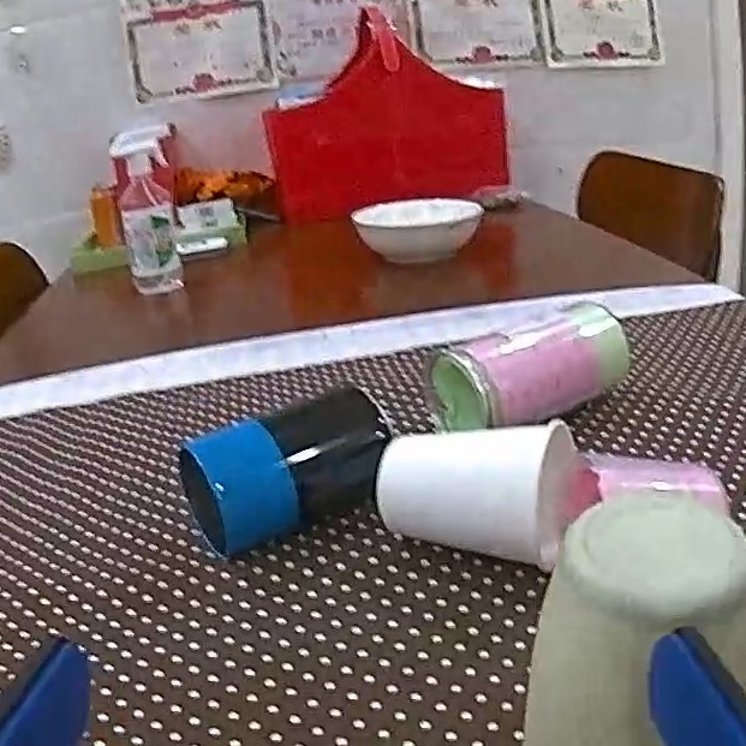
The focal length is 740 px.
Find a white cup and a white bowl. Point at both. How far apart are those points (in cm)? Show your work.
White cup: at (489, 493), depth ≈ 34.0 cm
White bowl: at (429, 227), depth ≈ 87.5 cm
Gap across the image ≈ 28.3 cm
Depth gap = 87.5 - 34.0 = 53.5 cm
Total distance = √(gap across the image² + depth gap²) = √(28.3² + 53.5²) = 60.5 cm
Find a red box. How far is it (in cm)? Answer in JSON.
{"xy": [395, 130], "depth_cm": 118.3}
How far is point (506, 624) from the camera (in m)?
0.33
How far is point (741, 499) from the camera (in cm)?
39.0
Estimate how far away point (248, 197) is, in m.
1.27
